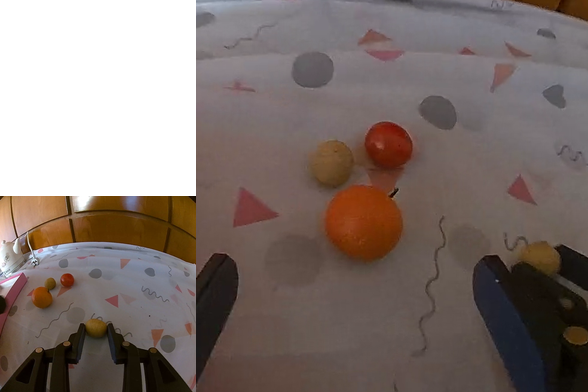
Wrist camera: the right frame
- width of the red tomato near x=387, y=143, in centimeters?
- The red tomato near x=387, y=143: about 3.0 centimeters.
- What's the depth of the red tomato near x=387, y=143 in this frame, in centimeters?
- Maybe 22.1 centimeters.
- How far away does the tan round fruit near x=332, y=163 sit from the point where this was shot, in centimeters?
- Depth: 20.3 centimeters.
